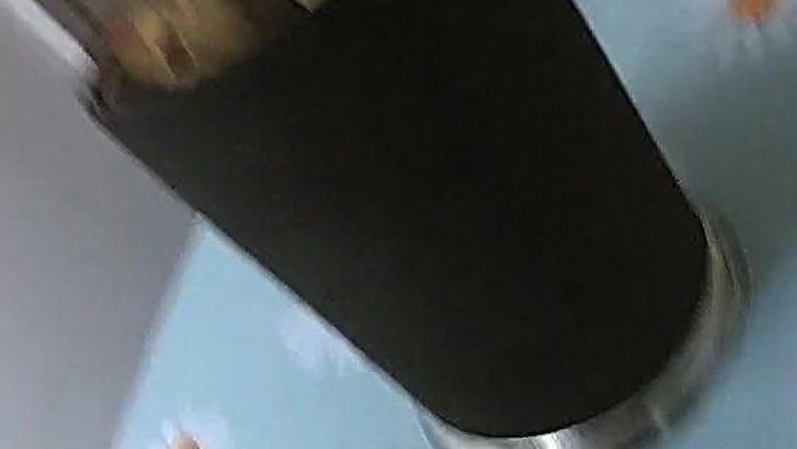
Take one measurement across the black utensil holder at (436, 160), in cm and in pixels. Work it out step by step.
Physical span ≈ 9.2 cm
Edges: (298, 294), (613, 71)
Span in the image = sqrt((613 - 298)^2 + (294 - 71)^2) = 386 px
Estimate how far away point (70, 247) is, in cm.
155.1
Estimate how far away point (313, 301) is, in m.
0.217
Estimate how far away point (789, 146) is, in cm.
27.5
